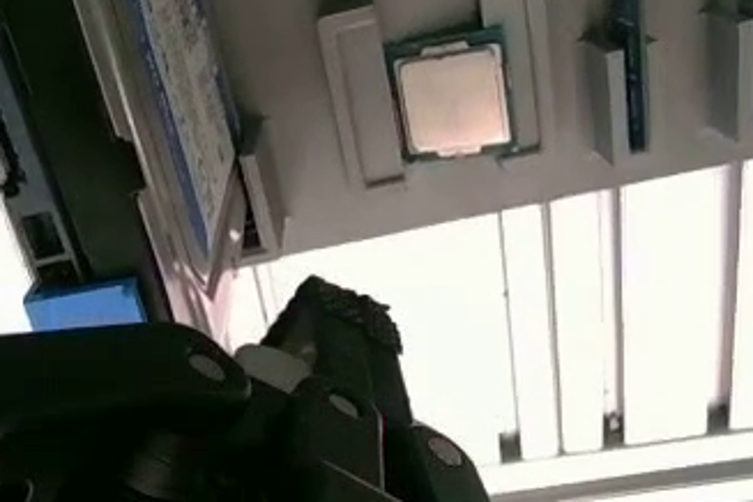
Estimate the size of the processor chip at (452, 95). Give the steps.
True size ≈ 3.4 cm
Opposite edges: (446, 43), (459, 155)
Size in the image = √((459 − 446)² + (155 − 43)²) = 113 px
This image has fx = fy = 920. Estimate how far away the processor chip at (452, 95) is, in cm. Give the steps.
Depth = focal length × true size / size in the image = 920 × 3.4 / 113 = 27.7 cm
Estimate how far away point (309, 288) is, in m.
0.161
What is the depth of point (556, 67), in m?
0.279
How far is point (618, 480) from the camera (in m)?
0.367
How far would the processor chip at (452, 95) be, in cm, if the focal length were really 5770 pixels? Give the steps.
Depth = focal length × true size / size in the image = 5770 × 3.4 / 113 = 173.6 cm
